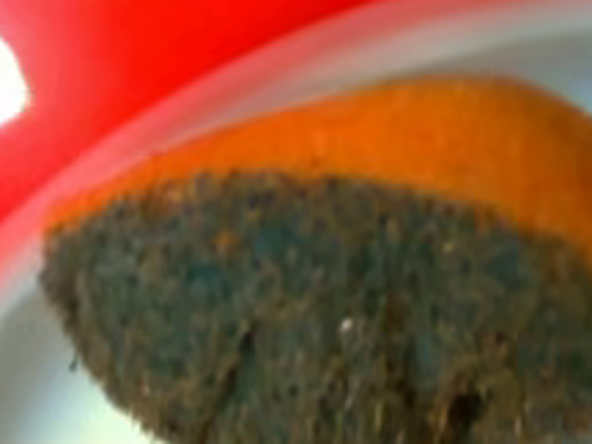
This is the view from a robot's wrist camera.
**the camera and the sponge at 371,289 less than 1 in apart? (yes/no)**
No.

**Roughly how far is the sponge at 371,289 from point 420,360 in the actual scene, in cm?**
Roughly 0.7 cm.

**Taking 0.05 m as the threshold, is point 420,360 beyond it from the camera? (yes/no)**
Yes.

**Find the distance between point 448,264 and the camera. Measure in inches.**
Roughly 2.7 in.

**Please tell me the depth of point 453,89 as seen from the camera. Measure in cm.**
Roughly 8.0 cm.

